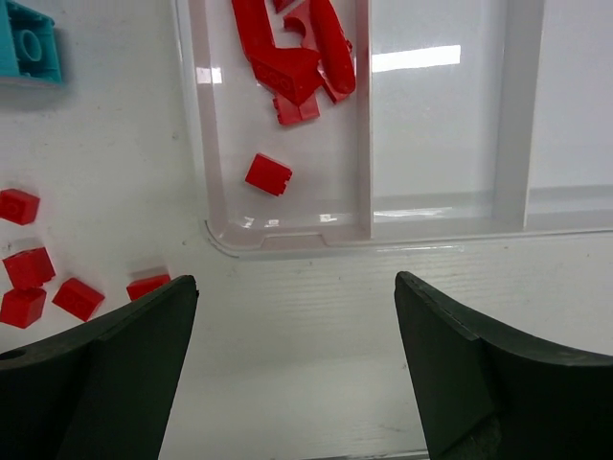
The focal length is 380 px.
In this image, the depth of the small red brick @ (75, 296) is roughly 9.0 inches.
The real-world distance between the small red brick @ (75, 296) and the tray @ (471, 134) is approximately 9.9 inches.
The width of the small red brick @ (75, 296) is 1.0 inches.
